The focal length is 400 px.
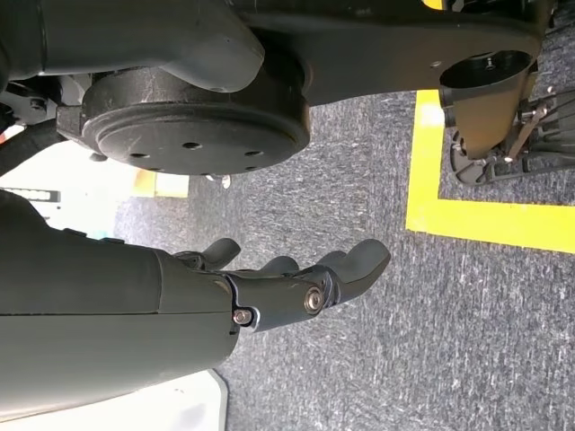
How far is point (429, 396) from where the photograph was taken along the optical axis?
700mm

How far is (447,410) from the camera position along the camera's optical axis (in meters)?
0.674

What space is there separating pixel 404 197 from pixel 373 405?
405mm

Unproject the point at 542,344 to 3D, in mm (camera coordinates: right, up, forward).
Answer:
(363, -184, 582)

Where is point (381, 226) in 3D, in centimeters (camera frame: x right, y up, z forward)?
(18.2, -2.2, 78.8)

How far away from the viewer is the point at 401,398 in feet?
2.428

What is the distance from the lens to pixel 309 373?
911mm

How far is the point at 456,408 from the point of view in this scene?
2.181ft

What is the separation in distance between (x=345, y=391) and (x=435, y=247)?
0.361 meters

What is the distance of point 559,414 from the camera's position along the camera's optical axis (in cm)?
56.2

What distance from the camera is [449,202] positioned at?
69.0 cm

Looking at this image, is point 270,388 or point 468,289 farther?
point 270,388

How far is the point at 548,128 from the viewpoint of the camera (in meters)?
0.568

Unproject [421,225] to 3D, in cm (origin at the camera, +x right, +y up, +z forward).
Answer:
(23.9, -1.8, 72.5)

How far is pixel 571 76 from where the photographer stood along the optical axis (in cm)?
55.7

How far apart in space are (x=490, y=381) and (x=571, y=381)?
0.108m

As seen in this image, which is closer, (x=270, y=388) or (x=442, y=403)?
(x=442, y=403)

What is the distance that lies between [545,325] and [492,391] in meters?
0.133

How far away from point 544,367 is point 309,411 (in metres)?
0.508

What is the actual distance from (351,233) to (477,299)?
0.898 ft
